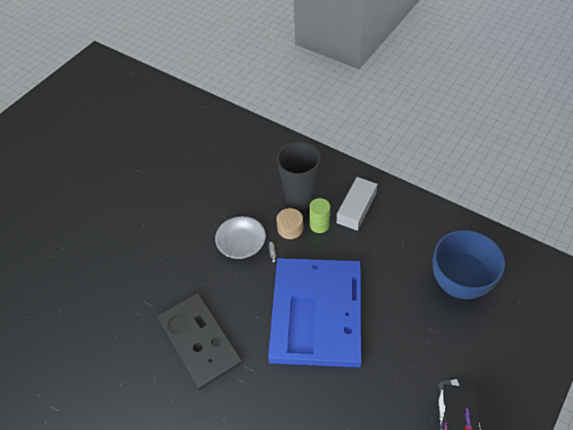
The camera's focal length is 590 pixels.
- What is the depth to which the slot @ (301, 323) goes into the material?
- 0.9 centimeters
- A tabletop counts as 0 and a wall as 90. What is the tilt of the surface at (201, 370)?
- 0 deg
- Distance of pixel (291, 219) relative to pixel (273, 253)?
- 6.9 centimeters
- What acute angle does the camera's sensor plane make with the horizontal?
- 36 deg
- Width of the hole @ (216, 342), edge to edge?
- 1.6 centimeters
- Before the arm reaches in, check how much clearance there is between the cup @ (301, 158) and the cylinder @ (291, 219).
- 1.6 centimeters
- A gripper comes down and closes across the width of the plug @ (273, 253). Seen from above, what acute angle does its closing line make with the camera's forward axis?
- 81 deg
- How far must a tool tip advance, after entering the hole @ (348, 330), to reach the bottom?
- 0.7 centimeters
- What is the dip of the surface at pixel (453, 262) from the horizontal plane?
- 0 deg
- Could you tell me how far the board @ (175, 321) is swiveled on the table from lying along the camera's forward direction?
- 30 deg
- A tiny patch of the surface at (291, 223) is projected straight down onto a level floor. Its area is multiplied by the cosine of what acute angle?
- 1 deg
